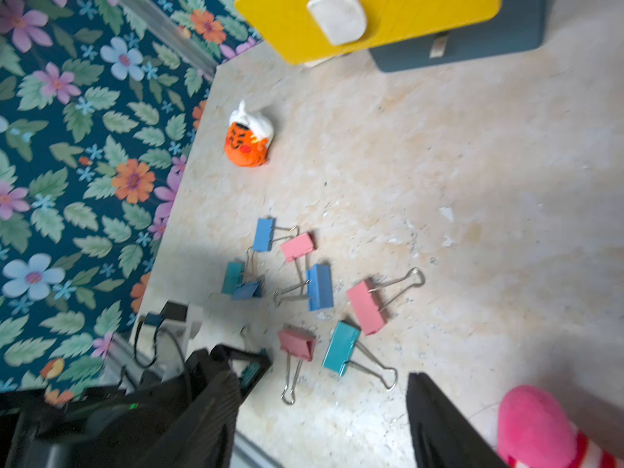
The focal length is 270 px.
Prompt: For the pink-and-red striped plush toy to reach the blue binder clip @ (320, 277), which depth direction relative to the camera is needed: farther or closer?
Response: farther

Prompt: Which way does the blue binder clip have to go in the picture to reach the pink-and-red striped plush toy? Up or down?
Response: down

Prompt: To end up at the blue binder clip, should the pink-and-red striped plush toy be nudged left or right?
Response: left

